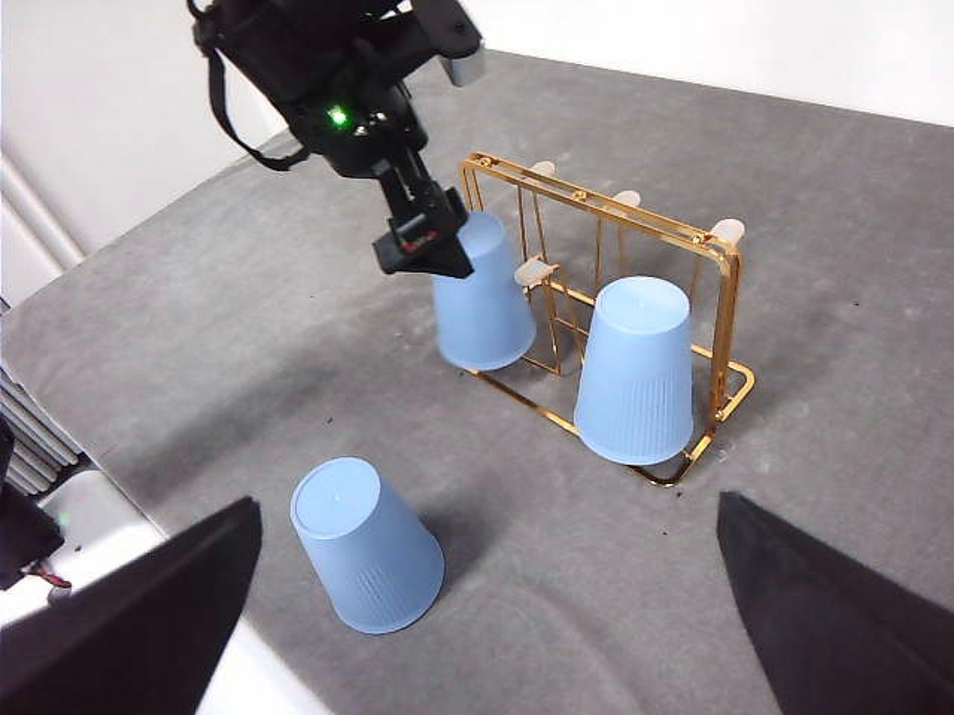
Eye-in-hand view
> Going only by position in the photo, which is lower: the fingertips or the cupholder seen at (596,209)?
the fingertips
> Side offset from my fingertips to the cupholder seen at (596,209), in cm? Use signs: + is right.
+7.0
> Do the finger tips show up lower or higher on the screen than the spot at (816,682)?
higher
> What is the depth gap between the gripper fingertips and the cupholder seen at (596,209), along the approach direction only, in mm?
334
